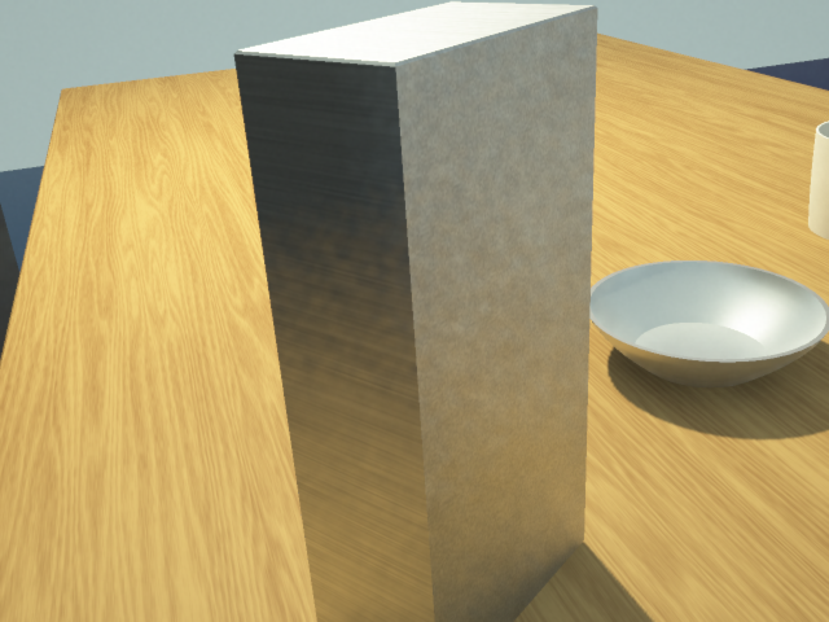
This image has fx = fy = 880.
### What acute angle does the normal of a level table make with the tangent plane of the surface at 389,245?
0 deg

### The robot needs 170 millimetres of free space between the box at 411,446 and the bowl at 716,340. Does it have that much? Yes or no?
No

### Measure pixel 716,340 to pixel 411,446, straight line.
303 millimetres

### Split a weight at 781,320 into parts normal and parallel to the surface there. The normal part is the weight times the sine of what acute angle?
45 deg

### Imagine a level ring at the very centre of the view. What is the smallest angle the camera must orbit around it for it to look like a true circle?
64 deg

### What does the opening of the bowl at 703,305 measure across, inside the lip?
121 millimetres

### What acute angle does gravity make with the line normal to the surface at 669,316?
40 deg

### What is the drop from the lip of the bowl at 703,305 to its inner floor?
28 millimetres

